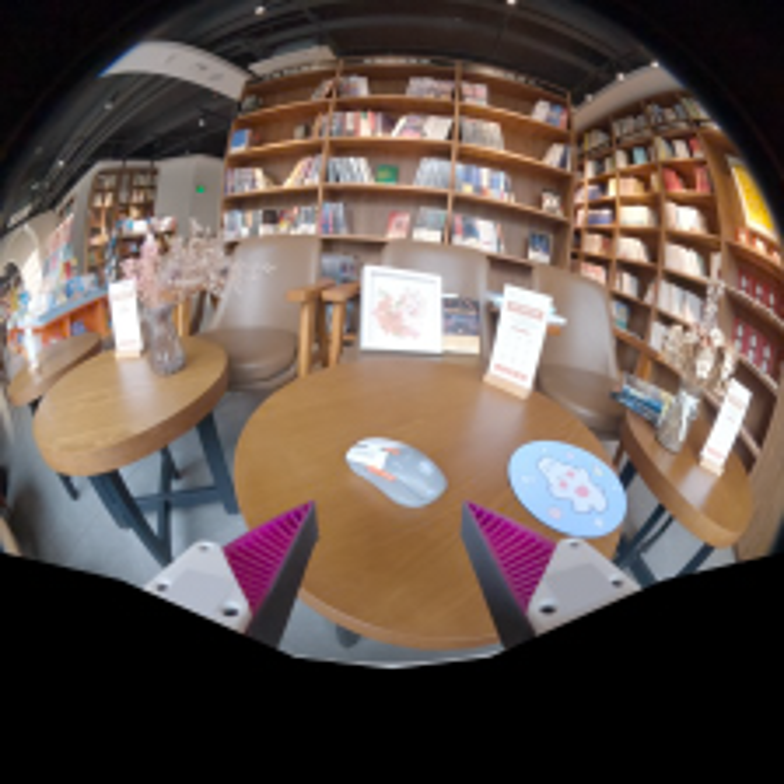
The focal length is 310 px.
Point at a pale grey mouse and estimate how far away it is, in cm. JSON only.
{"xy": [400, 470], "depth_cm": 33.5}
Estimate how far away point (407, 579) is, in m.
0.242
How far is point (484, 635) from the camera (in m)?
0.187
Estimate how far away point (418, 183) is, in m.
1.640
